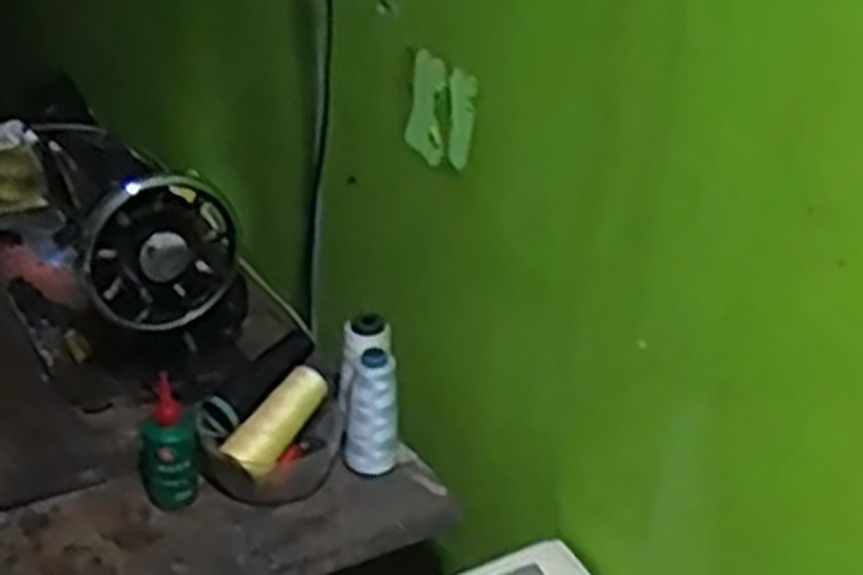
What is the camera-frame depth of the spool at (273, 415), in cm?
95.3
